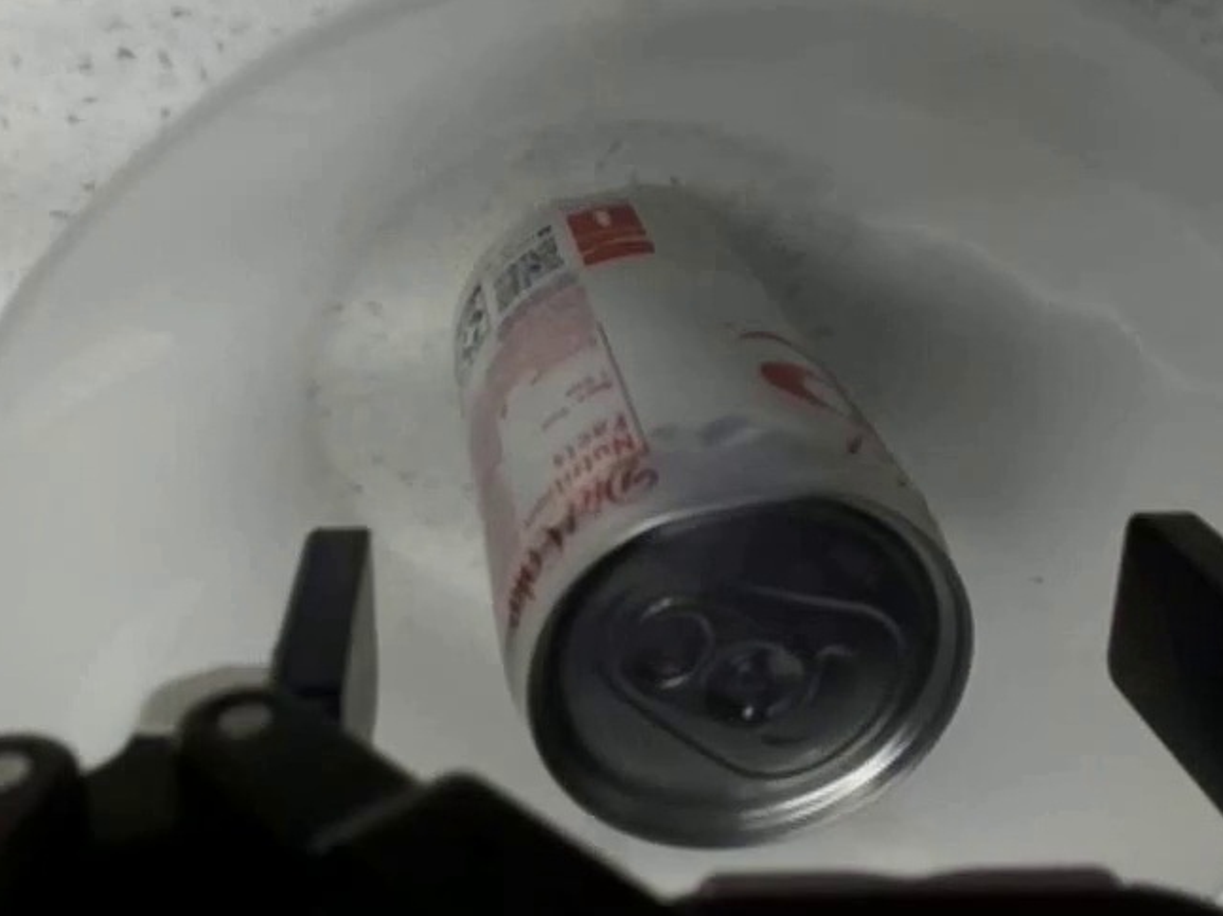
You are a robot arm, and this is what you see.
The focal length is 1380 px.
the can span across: 0.051 meters
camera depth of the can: 0.174 meters
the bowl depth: 0.196 meters
